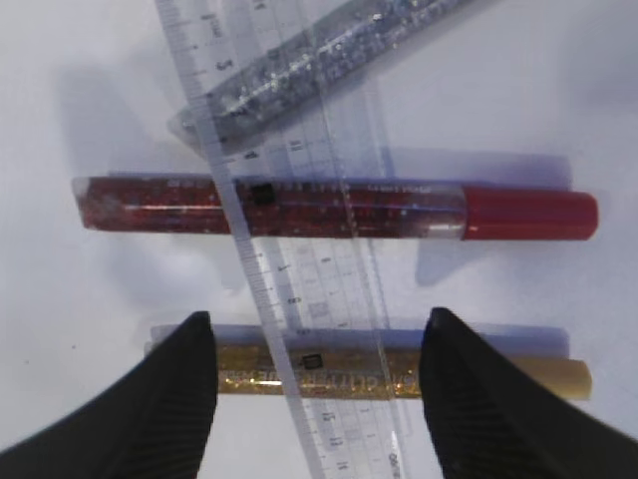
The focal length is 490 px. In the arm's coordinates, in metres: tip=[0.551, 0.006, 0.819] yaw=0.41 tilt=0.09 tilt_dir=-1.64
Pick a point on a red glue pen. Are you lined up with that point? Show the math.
Red glue pen: at (328, 208)
Spot straight below the gripper: (317, 280)
Gap right in the image ≈ 0.003 m
Gap up in the image ≈ 0.024 m
Image right, in the arm's axes = (cos(yaw), sin(yaw)) = (cos(0.41), sin(0.41)) = (0.917, 0.399)
Image up, in the arm's axes = (-sin(yaw), cos(yaw)) = (-0.399, 0.917)
Move = gap right · image right + gap up · image up = 0.003 · (0.917, 0.399) + 0.024 · (-0.399, 0.917) = (-0.007, 0.023) m
Goal = tip + move = (0.551, 0.006) + (-0.007, 0.023) = (0.544, 0.029) m
Length of the move = √((-0.007)² + 0.023²) = 0.024 m
Lined up (within 0.02 m)? 0.024 ≥ 0.02, so no
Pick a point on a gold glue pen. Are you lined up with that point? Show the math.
Gold glue pen: at (398, 375)
Spot straight below the gripper: (317, 280)
Gap right in the image ≈ 0.024 m
Gap up in the image ≈ -0.028 m
Image right, in the arm's axes = (cos(yaw), sin(yaw)) = (cos(0.41), sin(0.41)) = (0.917, 0.399)
Image up, in the arm's axes = (-sin(yaw), cos(yaw)) = (-0.399, 0.917)
Move = gap right · image right + gap up · image up = 0.024 · (0.917, 0.399) + (-0.028) · (-0.399, 0.917) = (0.033, -0.016) m
Goal = tip + move = (0.551, 0.006) + (0.033, -0.016) = (0.584, -0.010) m
Length of the move = √(0.033² + (-0.016)²) = 0.037 m
Lined up (within 0.02 m)? 0.037 ≥ 0.02, so no
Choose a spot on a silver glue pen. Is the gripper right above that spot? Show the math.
Silver glue pen: at (328, 56)
Spot straight below the gripper: (317, 280)
Gap right in the image ≈ 0.003 m
Gap up in the image ≈ 0.060 m
Image right, in the arm's axes = (cos(yaw), sin(yaw)) = (cos(0.41), sin(0.41)) = (0.917, 0.399)
Image up, in the arm's axes = (-sin(yaw), cos(yaw)) = (-0.399, 0.917)
Move = gap right · image right + gap up · image up = 0.003 · (0.917, 0.399) + 0.060 · (-0.399, 0.917) = (-0.021, 0.056) m
Goal = tip + move = (0.551, 0.006) + (-0.021, 0.056) = (0.530, 0.062) m
Length of the move = √((-0.021)² + 0.056²) = 0.060 m
Lined up (within 0.02 m)? 0.060 ≥ 0.02, so no
